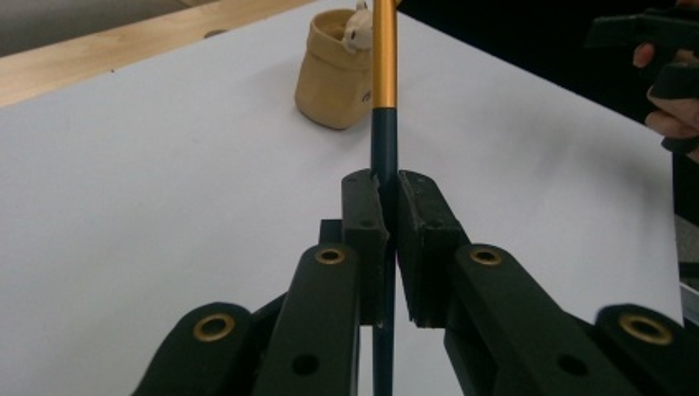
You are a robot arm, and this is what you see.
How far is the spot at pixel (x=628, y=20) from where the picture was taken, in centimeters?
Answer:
approx. 31.2 cm
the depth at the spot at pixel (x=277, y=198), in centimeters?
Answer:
approx. 26.3 cm
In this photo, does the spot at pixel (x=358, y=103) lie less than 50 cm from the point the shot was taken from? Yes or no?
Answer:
yes
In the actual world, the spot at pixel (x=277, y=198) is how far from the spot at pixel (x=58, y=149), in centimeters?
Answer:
approx. 15.8 cm
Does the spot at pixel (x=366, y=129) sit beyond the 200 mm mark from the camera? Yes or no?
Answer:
yes
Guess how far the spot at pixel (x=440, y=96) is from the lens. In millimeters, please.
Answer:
approx. 409 mm
